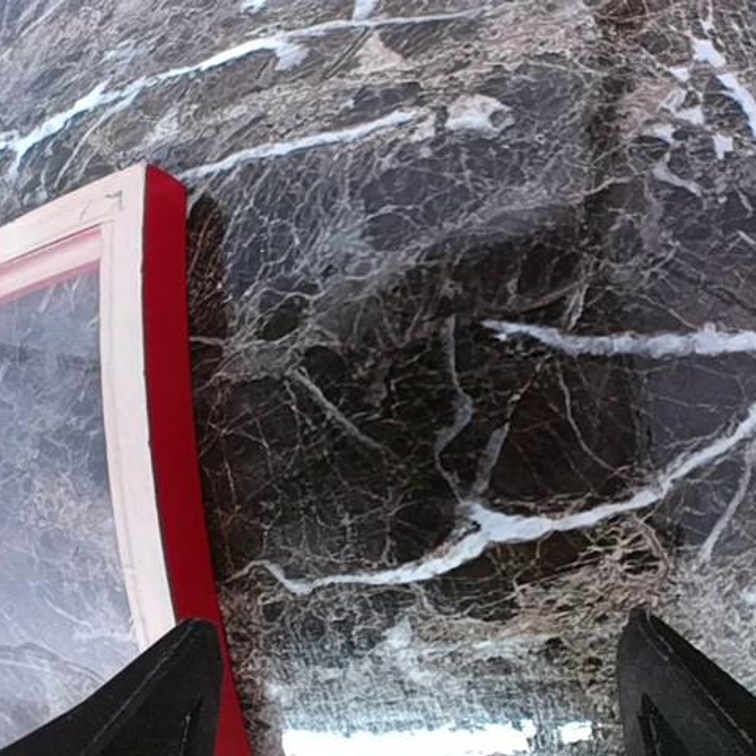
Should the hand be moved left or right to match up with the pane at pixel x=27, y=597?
left
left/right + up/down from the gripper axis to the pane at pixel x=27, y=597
15.0 cm left, 5.7 cm down
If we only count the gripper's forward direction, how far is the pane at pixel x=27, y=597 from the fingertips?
~4.4 cm
